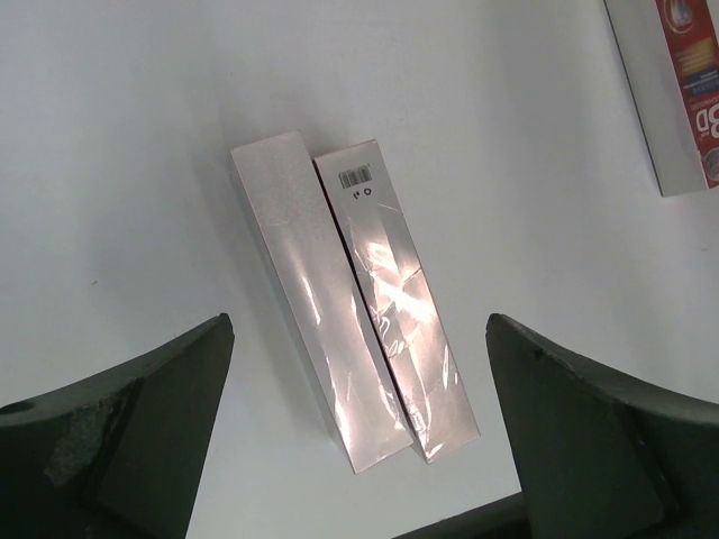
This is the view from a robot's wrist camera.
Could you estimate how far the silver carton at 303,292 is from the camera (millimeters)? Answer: The depth is 242mm.
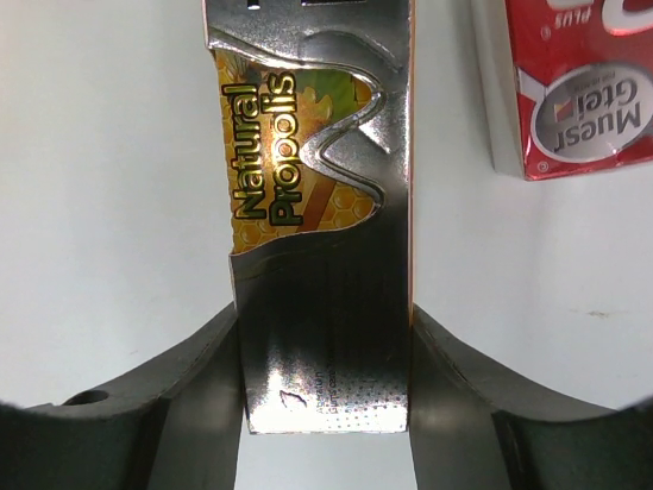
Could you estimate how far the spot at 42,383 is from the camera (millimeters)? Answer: The depth is 227mm.
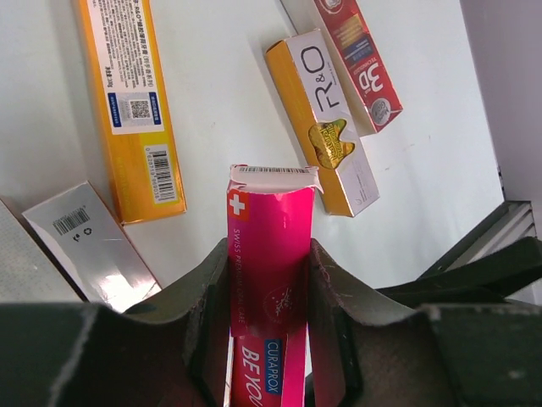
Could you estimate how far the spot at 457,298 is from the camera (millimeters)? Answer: The depth is 189mm.
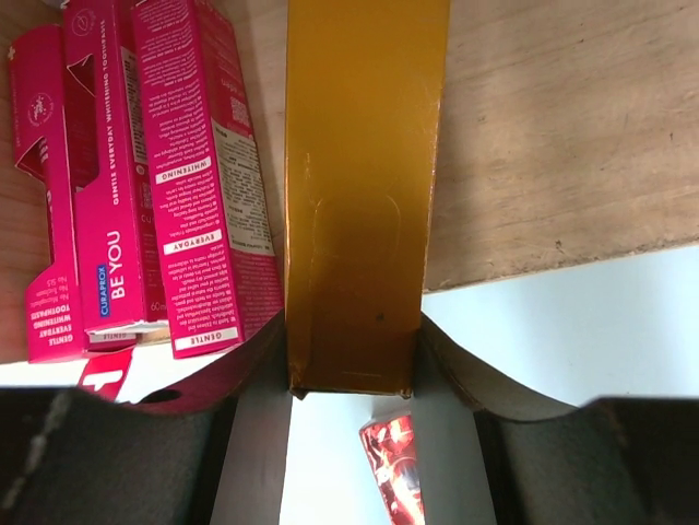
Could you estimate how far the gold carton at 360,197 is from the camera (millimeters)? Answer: The depth is 108mm.
